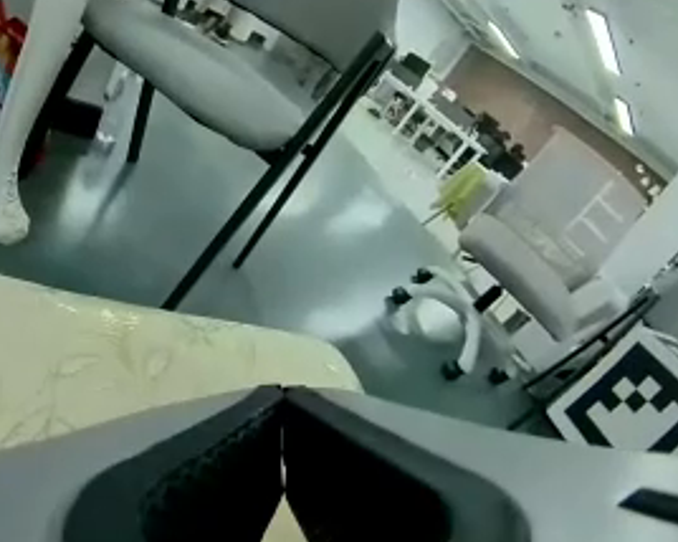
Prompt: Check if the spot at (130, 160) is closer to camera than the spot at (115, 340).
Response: no

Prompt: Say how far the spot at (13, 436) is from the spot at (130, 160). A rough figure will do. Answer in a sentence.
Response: A straight line from the spot at (13, 436) to the spot at (130, 160) would be 100 centimetres long.

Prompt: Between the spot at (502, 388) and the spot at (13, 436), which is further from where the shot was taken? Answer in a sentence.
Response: Out of the spot at (13, 436) and the spot at (502, 388), the one further from the camera is the spot at (502, 388).

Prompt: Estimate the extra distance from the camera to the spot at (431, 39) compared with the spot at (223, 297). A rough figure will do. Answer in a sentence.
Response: The depth gap between the spot at (223, 297) and the farther spot at (431, 39) is 404 centimetres.

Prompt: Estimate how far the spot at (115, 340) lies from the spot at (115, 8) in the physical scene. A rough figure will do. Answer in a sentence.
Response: In the real scene, the spot at (115, 8) and the spot at (115, 340) are separated by 55 centimetres, point to point.

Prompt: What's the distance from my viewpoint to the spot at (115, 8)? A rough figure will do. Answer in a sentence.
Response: The photo places the spot at (115, 8) at a depth of 43 centimetres.

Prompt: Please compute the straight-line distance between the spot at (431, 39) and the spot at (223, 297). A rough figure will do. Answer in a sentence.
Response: The direct distance between the spot at (431, 39) and the spot at (223, 297) works out to 551 centimetres.

